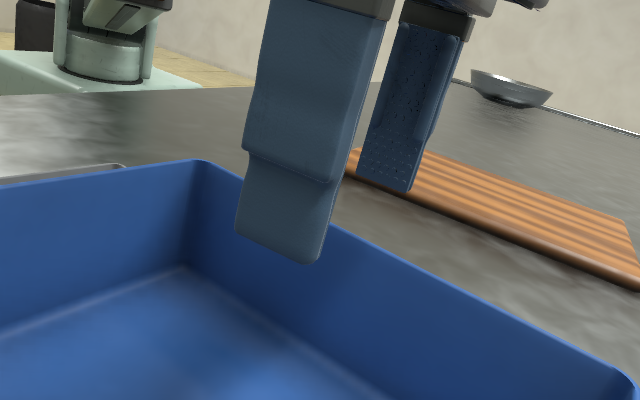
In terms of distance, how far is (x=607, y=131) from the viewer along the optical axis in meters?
2.476

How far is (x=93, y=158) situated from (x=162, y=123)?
191 millimetres

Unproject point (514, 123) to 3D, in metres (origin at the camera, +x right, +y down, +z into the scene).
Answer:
(0.699, -0.275, 1.795)

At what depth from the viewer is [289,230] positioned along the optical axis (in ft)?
0.488

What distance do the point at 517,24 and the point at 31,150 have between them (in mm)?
5409

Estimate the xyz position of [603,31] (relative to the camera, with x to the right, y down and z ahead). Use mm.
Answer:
(2712, -1612, 4780)

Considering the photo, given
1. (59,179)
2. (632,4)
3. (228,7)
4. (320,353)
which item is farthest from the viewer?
(228,7)

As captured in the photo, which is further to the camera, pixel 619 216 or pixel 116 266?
pixel 619 216

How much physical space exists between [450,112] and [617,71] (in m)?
4.111

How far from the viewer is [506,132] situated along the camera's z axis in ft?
5.016

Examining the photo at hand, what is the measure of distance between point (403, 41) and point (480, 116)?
1.608 m

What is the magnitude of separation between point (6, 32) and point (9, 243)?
6350mm

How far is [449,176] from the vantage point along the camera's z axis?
2.531ft

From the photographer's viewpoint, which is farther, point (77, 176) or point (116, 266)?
point (116, 266)

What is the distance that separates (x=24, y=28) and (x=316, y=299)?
3673 millimetres

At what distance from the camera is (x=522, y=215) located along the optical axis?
2.222 feet

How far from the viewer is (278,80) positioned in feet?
0.445

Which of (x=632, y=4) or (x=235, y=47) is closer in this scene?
(x=632, y=4)

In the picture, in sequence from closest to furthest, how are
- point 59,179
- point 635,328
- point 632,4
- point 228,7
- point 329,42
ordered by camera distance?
point 329,42
point 59,179
point 635,328
point 632,4
point 228,7

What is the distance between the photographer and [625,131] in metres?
2.546

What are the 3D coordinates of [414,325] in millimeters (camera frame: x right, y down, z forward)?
(52, 69, 275)

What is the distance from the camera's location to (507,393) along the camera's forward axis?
0.832 feet

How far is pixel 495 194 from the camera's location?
74.2 cm
